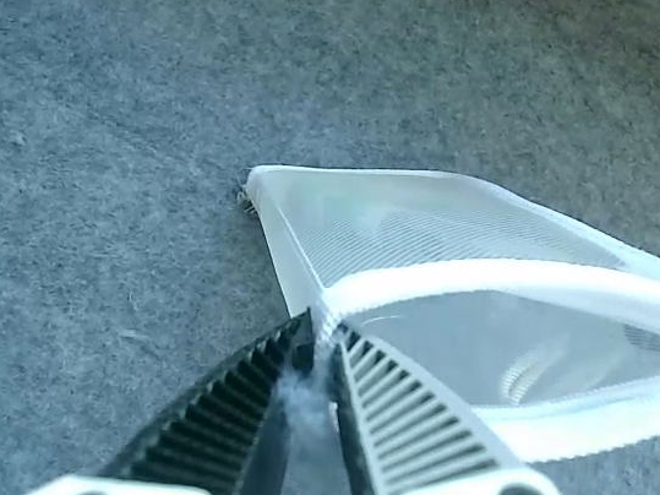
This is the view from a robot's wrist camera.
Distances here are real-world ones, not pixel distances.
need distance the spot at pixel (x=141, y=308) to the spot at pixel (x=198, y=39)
Approx. 15.6 centimetres.
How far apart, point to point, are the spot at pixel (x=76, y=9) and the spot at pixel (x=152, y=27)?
Approx. 4.2 centimetres.
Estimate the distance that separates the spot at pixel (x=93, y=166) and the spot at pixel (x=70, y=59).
Approx. 6.2 centimetres.
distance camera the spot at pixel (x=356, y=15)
Approx. 34.2 centimetres.
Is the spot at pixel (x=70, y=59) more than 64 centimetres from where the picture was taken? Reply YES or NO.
NO.
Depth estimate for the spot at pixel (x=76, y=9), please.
Approx. 31.1 centimetres.
